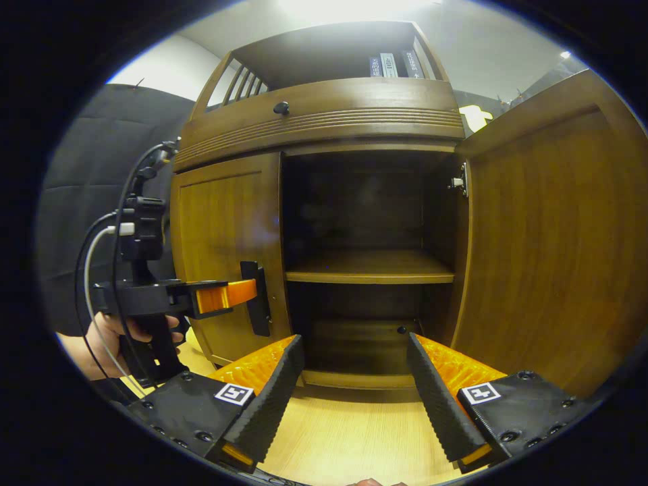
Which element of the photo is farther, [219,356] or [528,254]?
[219,356]

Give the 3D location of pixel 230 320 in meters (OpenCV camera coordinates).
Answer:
(-0.193, 0.173, 0.381)

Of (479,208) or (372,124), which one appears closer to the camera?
(479,208)

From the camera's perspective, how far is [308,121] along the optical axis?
285 millimetres

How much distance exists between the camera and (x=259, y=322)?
0.330 metres

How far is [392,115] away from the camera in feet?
0.837

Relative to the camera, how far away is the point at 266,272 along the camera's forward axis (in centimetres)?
33.8

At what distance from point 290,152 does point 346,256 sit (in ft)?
0.886

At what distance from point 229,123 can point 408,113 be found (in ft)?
1.022

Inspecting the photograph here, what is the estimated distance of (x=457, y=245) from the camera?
0.901ft

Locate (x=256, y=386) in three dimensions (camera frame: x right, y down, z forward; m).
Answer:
(-0.036, 0.077, 0.080)

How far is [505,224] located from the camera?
0.508 ft

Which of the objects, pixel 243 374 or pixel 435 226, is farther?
pixel 435 226

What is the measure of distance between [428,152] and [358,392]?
24.43 inches

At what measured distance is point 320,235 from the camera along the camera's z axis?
63.5 centimetres

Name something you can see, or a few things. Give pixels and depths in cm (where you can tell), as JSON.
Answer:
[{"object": "brown wooden shoe cabinet", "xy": [320, 115], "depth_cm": 28.0}, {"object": "small dark knob", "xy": [281, 107], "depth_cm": 27.8}, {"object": "handle", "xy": [260, 300], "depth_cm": 32.4}, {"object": "light wooden floor", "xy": [354, 432]}, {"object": "shelf", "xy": [368, 266], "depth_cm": 36.2}]

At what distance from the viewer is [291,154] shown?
309 millimetres

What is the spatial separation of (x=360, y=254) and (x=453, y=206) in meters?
0.245
